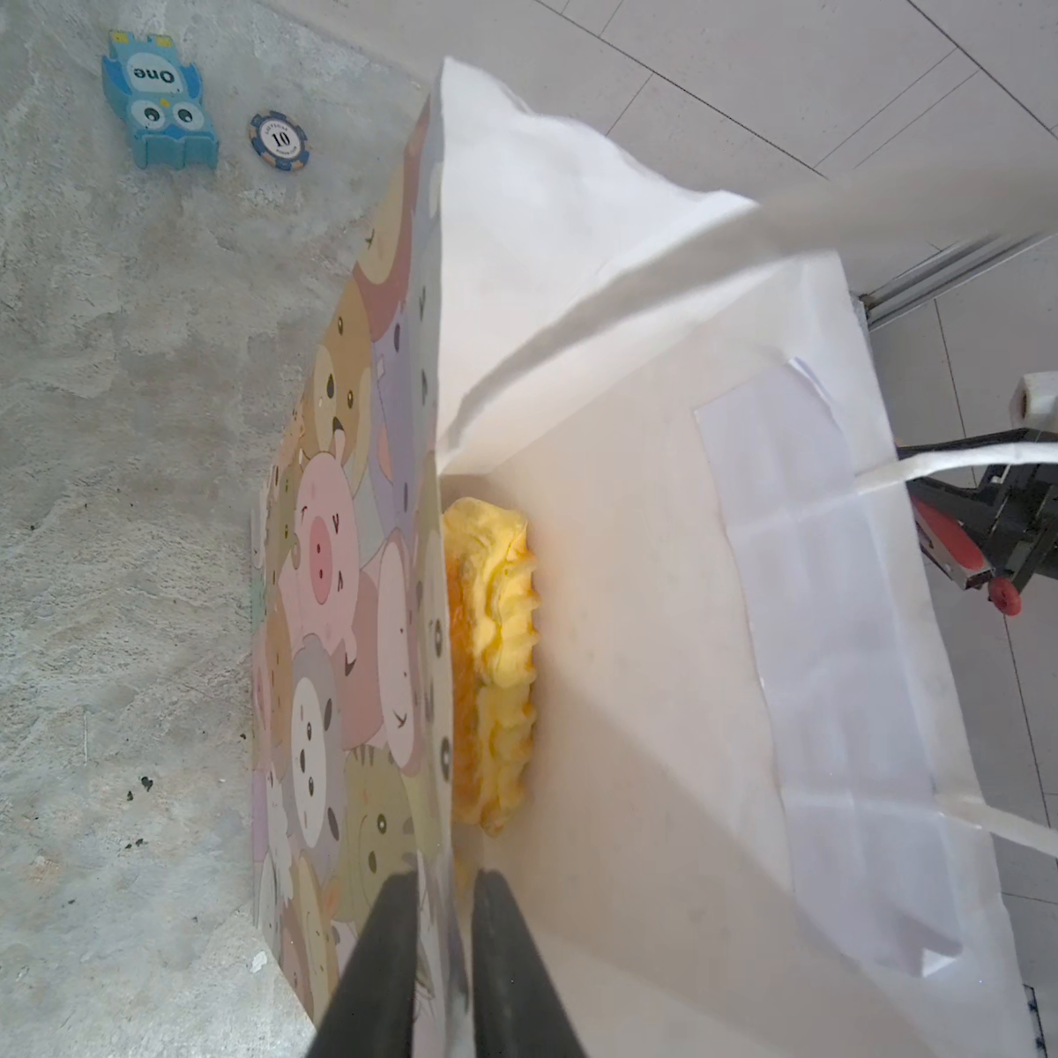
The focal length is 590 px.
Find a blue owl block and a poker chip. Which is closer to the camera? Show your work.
Blue owl block: pixel (160, 100), depth: about 34.8 cm
Poker chip: pixel (279, 139), depth: about 39.6 cm
Comparison: 34.8 < 39.6
Answer: blue owl block
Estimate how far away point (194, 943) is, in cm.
28.6
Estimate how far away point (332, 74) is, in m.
0.427
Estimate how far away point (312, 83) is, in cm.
41.8
